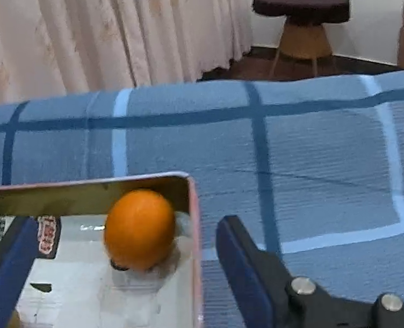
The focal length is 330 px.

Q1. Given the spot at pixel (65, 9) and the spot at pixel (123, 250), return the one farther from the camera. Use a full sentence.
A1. Seen from the camera, of the spot at pixel (65, 9) and the spot at pixel (123, 250) the further one is the spot at pixel (65, 9).

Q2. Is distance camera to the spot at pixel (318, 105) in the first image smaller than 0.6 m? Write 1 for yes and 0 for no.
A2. 1

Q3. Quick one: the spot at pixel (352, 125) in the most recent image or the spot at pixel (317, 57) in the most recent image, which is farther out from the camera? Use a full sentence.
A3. Of the spot at pixel (317, 57) in the most recent image and the spot at pixel (352, 125) in the most recent image, the camera is farther from the spot at pixel (317, 57) in the most recent image.

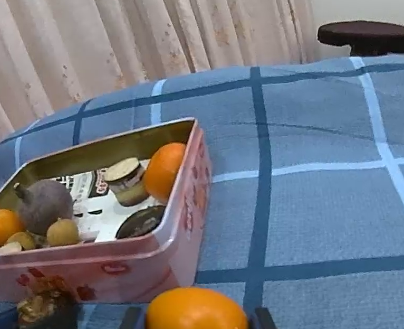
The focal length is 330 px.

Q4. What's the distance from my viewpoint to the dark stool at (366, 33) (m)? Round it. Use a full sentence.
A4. From the lens, the dark stool at (366, 33) is about 1.59 m away.

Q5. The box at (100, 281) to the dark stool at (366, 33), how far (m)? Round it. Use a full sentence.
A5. From the box at (100, 281) to the dark stool at (366, 33) it is 1.94 m.

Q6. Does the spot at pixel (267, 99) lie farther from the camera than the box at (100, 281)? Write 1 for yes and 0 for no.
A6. 1

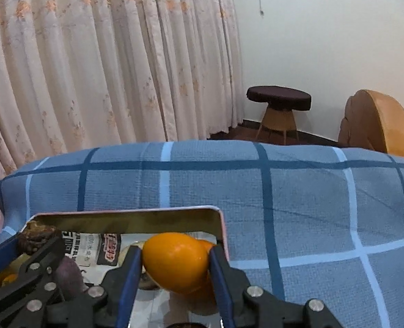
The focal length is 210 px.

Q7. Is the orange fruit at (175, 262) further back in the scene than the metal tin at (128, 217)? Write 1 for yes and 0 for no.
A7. 0

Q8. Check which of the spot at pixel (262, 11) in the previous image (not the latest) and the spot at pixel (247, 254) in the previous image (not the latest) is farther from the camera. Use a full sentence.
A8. Of the spot at pixel (262, 11) in the previous image (not the latest) and the spot at pixel (247, 254) in the previous image (not the latest), the camera is farther from the spot at pixel (262, 11) in the previous image (not the latest).

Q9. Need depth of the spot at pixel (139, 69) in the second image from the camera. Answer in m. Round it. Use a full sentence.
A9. The camera depth at the spot at pixel (139, 69) in the second image is 1.31 m.

